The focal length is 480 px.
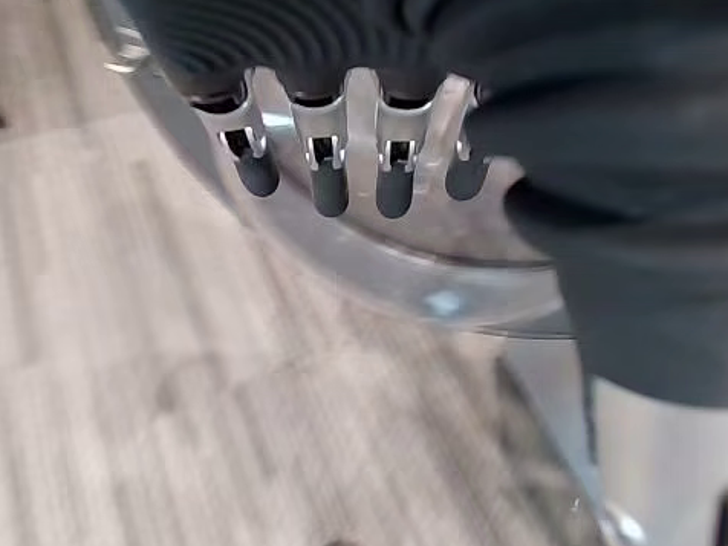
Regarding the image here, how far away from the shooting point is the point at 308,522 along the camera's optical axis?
0.528 meters

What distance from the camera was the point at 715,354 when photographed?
68 mm

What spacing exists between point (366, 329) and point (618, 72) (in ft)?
1.914

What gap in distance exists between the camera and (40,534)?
510 mm

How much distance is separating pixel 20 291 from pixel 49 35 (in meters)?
0.463

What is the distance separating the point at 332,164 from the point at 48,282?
616mm

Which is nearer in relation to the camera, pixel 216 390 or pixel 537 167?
pixel 537 167

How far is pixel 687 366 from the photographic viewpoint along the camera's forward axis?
0.235ft

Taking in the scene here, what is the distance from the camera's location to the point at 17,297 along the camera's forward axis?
62.9 centimetres

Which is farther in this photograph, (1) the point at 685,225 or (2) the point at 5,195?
(2) the point at 5,195

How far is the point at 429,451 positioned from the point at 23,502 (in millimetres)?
449

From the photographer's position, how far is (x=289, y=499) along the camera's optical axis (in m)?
0.537

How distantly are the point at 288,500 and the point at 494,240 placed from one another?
39.8 cm

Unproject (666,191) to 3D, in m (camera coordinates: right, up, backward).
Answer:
(0.036, 0.010, -0.058)

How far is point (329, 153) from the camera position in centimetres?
16.7

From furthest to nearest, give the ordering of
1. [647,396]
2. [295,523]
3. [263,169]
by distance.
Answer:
1. [295,523]
2. [263,169]
3. [647,396]

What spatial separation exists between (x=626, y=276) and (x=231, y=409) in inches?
22.40

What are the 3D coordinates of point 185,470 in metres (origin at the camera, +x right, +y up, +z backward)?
(-0.202, -0.224, -0.547)

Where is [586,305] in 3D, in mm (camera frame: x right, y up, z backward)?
(37, -5, -78)

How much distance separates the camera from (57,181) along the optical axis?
70.2cm

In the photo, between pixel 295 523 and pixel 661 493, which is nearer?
pixel 661 493

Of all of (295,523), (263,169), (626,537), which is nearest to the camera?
(626,537)

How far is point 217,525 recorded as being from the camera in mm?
524
